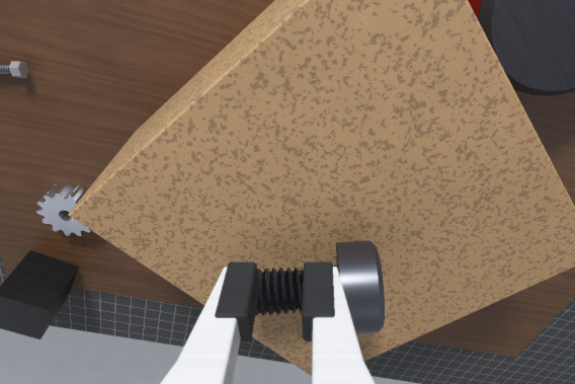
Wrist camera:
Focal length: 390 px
The lateral correction needed for the bolt near x=354, y=281 is to the right.
The lateral correction needed for the box near x=349, y=151 is to the right.
The lateral correction needed for the bolt near x=11, y=69 is to the left.
The lateral correction needed for the block near x=31, y=295 is to the left.
The lateral correction needed for the gear is to the left.
